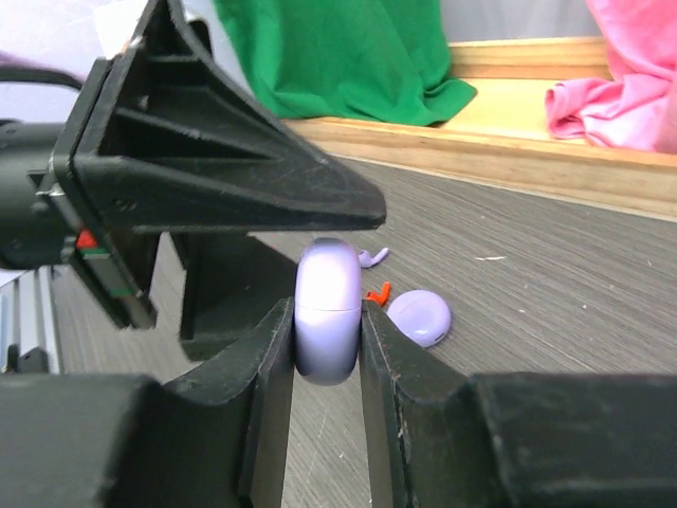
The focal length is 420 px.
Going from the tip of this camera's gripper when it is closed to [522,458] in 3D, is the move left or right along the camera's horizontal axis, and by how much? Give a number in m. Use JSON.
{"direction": "right", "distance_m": 0.016}

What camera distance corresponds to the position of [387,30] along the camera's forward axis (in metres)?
0.54

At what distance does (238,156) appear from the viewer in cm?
12.2

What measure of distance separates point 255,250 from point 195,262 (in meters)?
0.03

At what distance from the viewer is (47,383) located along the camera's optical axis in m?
0.03

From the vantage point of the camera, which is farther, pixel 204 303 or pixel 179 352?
pixel 179 352

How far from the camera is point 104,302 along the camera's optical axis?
5.51 inches

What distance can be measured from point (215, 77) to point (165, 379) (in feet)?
1.02

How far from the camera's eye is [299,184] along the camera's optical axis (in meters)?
0.12

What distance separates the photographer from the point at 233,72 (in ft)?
2.10

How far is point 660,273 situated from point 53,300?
64.7 cm

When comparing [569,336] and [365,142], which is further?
[365,142]

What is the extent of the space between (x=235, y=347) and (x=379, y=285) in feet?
0.93

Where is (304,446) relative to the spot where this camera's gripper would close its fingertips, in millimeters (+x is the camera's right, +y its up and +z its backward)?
(-18, -112, -138)

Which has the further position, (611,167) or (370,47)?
(370,47)

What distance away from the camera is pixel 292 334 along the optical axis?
4.93 inches

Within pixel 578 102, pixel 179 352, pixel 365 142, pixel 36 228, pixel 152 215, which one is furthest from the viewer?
pixel 365 142

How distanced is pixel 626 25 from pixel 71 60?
0.64 m

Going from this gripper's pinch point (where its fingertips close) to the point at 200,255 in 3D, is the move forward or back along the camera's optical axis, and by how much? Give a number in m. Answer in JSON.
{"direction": "forward", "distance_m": 0.047}

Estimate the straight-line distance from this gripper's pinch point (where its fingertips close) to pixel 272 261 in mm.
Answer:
53

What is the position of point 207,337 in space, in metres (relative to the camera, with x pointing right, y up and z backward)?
(-0.051, -0.032, -0.170)

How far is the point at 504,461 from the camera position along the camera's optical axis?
0.03 m

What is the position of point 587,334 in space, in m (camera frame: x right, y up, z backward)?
(0.174, -0.052, -0.281)

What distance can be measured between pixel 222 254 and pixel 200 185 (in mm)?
95

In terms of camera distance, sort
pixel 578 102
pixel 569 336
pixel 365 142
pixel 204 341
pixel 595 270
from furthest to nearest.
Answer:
pixel 365 142, pixel 578 102, pixel 595 270, pixel 569 336, pixel 204 341

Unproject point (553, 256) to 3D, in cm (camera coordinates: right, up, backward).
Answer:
(18.0, 0.2, -33.6)

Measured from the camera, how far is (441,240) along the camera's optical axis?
390mm
